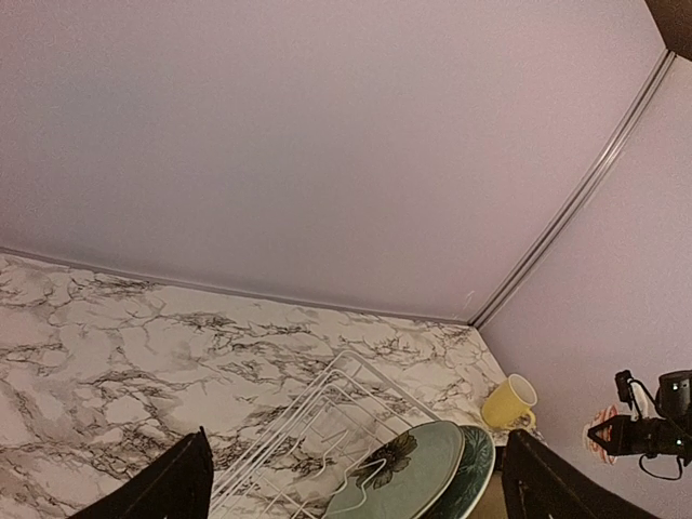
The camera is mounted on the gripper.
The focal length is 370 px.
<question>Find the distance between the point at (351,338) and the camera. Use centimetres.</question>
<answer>70.1 centimetres.</answer>
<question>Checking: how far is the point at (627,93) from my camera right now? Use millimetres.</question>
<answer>637 millimetres.</answer>
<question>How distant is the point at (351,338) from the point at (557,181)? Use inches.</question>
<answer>23.3 inches.</answer>
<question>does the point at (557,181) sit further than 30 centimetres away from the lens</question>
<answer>Yep.</answer>
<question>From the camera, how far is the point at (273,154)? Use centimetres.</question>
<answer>51.8 centimetres.</answer>
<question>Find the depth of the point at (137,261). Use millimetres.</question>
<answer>546 millimetres.</answer>
